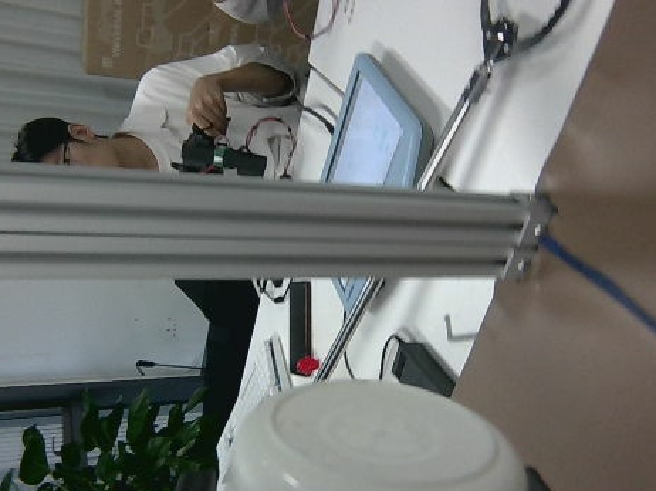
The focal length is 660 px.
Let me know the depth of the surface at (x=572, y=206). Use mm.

~492 millimetres.

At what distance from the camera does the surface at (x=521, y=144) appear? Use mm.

~657 millimetres.

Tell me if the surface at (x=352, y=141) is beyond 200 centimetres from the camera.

No.

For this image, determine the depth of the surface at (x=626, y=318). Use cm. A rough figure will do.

~45 centimetres.

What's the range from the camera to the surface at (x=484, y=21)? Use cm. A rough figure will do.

~69 centimetres.

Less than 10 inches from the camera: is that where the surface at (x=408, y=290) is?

No.

